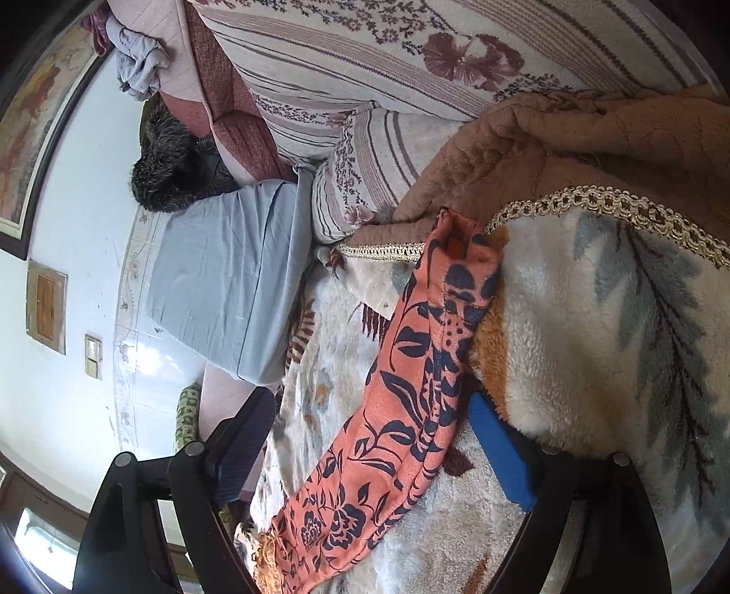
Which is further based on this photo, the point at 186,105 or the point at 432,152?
the point at 186,105

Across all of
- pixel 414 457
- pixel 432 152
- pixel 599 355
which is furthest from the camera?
pixel 432 152

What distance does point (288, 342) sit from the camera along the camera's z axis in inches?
18.27

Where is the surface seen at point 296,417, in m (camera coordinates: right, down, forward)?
(-0.122, 0.172, 0.431)

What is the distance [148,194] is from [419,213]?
722 millimetres

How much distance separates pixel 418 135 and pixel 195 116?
50.7 cm

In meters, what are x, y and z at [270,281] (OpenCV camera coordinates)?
(-0.155, -0.050, 0.419)

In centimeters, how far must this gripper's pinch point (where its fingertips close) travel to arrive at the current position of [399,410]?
5.0

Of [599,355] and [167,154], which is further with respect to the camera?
[167,154]

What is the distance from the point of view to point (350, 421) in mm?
248

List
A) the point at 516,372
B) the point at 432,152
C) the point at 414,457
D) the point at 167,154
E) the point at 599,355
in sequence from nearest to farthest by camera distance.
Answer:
the point at 599,355 < the point at 516,372 < the point at 414,457 < the point at 432,152 < the point at 167,154

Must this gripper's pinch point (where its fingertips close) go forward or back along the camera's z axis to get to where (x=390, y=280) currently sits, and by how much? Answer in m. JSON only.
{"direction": "forward", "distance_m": 0.109}

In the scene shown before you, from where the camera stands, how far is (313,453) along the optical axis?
0.332 m

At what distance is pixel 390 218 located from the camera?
0.889ft

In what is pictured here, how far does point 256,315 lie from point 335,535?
0.337 m

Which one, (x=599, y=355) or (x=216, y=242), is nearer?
(x=599, y=355)

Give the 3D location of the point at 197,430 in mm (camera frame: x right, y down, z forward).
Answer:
(-502, 342, 655)

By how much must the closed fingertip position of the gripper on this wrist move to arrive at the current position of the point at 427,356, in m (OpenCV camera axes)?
(0.029, -0.014, 0.016)

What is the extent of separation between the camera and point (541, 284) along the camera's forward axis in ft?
0.301

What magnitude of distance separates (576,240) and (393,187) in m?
0.202

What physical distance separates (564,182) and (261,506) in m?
0.765

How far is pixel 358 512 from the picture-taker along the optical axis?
0.187 metres

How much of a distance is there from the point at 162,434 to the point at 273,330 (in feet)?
2.927

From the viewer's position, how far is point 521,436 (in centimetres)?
7.8

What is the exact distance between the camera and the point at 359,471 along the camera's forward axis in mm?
191

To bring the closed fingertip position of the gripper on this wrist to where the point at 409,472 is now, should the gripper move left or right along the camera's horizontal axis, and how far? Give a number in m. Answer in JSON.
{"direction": "right", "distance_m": 0.021}

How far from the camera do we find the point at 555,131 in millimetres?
97
